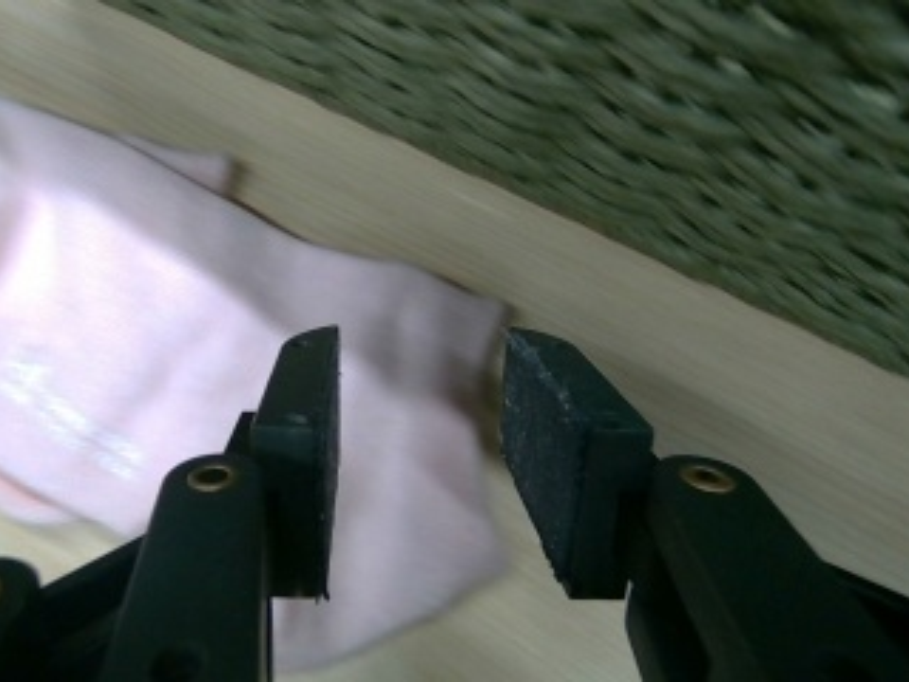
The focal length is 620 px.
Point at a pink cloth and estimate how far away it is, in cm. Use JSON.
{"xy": [58, 299], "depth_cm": 14.5}
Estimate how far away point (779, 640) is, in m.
0.048
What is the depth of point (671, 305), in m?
0.145
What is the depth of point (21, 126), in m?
0.154
